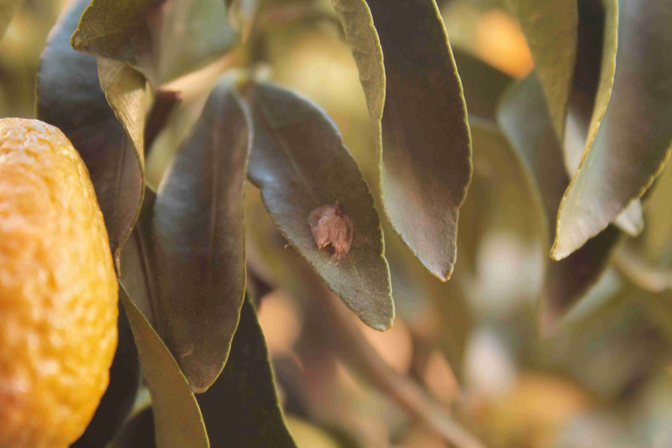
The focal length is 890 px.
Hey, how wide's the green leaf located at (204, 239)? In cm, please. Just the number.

1.9

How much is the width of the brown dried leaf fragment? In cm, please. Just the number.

0.8

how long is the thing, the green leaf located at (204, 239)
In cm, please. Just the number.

6.4

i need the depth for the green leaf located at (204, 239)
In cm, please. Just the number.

18.3

